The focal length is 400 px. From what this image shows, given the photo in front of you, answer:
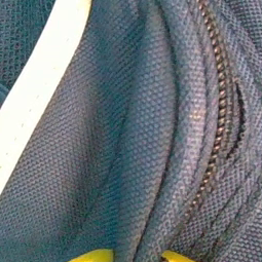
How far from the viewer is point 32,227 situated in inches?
4.37

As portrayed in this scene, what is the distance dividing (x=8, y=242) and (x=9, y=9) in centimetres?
6.7

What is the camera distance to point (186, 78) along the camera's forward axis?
0.082 meters

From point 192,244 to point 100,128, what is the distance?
0.037 meters

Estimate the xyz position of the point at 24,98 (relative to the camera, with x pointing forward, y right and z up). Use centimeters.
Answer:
(10.7, -2.9, 0.9)

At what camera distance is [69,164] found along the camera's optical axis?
10.8 cm

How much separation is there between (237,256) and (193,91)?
0.041 meters

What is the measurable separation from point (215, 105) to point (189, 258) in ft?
0.115

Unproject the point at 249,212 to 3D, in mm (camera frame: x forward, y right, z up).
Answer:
(91, 27, -19)

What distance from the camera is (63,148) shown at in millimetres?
108

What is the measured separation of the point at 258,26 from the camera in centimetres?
9.5

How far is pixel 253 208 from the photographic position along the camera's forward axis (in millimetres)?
92

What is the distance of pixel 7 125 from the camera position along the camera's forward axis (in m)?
0.108

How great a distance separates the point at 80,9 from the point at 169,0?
0.027 meters

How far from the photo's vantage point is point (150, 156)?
82 millimetres

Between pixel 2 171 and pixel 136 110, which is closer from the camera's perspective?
pixel 136 110

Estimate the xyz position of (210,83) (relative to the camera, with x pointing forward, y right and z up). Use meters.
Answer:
(0.083, 0.016, 0.010)

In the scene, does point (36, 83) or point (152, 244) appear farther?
point (36, 83)

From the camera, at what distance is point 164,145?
0.082m

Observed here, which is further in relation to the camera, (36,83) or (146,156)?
(36,83)
